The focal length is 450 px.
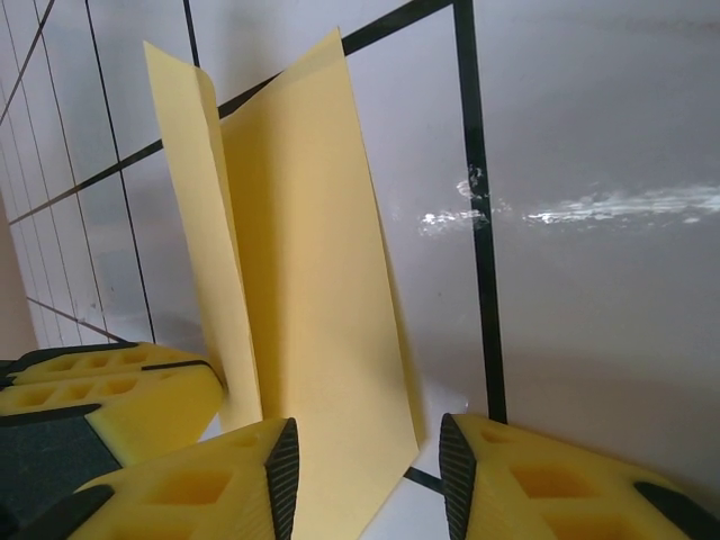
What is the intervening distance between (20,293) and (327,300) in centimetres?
69.0

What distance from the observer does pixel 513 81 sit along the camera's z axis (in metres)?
0.07

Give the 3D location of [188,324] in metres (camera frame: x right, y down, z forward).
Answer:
(-0.075, 0.022, 0.194)

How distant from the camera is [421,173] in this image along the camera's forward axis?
8.9 cm

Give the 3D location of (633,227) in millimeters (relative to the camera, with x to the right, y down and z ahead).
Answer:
(39, -7, 63)

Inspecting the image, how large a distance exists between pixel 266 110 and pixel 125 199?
0.451 feet

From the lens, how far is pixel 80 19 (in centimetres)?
22.0

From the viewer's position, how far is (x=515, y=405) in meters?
0.08

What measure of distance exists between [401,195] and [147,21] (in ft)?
0.45

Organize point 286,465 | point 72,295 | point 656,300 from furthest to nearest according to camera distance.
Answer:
point 72,295 > point 286,465 > point 656,300

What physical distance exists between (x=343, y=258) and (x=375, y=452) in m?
0.05

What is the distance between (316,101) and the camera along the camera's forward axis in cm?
10.7

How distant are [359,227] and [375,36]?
4.0cm

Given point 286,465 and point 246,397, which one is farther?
point 246,397

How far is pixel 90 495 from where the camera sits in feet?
0.20

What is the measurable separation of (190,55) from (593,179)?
0.14 meters

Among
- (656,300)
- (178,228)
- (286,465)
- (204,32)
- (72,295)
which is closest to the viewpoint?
(656,300)

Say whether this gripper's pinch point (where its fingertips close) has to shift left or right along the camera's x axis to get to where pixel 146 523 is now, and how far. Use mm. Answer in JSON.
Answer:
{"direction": "left", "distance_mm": 30}

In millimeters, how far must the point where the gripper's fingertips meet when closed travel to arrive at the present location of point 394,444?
20

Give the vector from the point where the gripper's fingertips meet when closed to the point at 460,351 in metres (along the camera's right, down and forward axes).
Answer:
(0.018, -0.019, -0.003)

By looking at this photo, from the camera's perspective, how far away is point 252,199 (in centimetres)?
13.6

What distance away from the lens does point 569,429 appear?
7.6cm

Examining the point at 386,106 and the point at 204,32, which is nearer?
the point at 386,106

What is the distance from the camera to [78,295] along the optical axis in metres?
0.35

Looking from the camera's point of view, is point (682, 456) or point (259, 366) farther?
point (259, 366)

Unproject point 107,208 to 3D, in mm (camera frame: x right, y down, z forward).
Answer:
(-142, -37, 249)

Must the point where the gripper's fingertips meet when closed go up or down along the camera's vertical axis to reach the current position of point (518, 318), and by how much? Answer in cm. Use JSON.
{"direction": "up", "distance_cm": 2.7}
